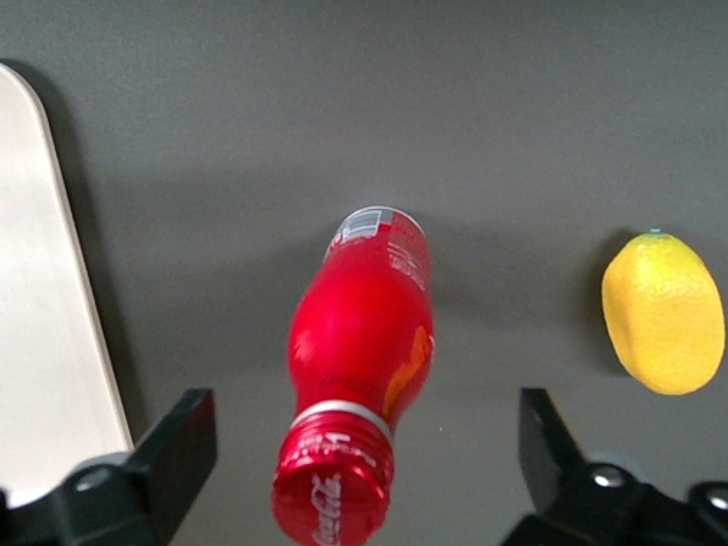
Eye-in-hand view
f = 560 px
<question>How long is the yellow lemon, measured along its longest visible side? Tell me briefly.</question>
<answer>Along its longest axis, the yellow lemon measures 0.080 m.</answer>
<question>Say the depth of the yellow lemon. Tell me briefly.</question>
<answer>The yellow lemon sits 0.260 m from the camera.</answer>
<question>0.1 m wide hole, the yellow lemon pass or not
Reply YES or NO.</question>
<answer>YES</answer>
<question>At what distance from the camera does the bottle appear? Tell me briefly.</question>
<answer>The z-distance from the camera to the bottle is 0.156 m.</answer>
